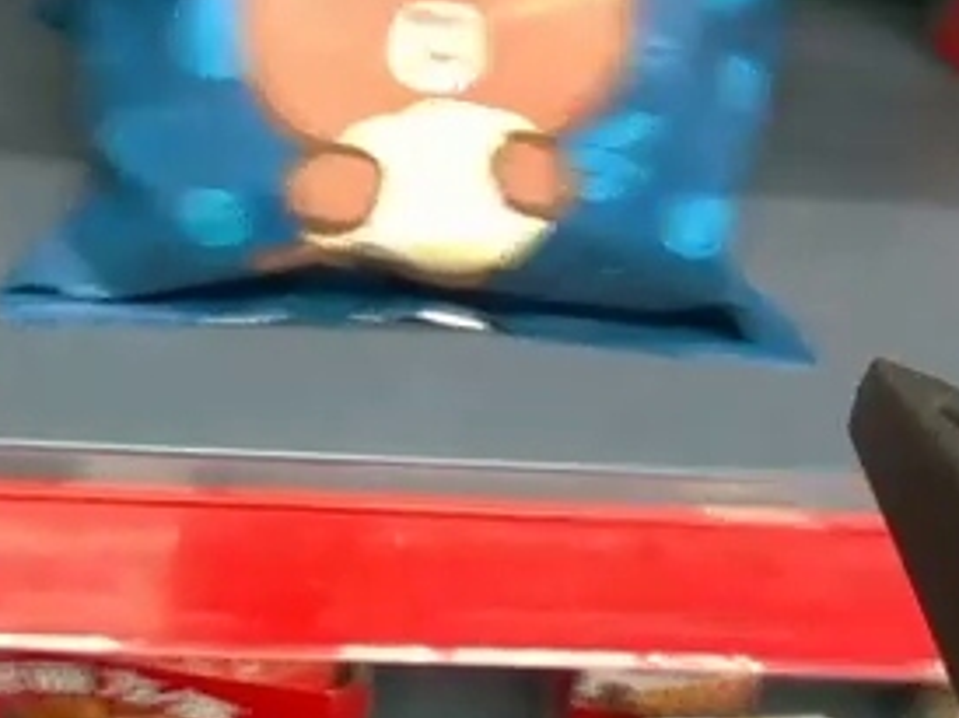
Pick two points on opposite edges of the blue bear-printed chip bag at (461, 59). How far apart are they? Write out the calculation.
Real span ≈ 16.6 cm
Edge pixels: (78, 38), (767, 76)
Span in pixels = sqrt((767 - 78)^2 + (76 - 38)^2) = 690 px
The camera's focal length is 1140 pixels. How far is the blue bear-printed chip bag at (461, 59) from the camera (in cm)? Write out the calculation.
Depth = focal length * real span / span in pixels = 1140 * 16.6 / 690 = 27.4 cm
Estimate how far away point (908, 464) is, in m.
0.109
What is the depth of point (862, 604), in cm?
27.5
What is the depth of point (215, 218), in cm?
26.5
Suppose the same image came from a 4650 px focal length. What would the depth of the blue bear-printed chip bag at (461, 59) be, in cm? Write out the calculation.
Depth = focal length * real span / span in pixels = 4650 * 16.6 / 690 = 111.9 cm
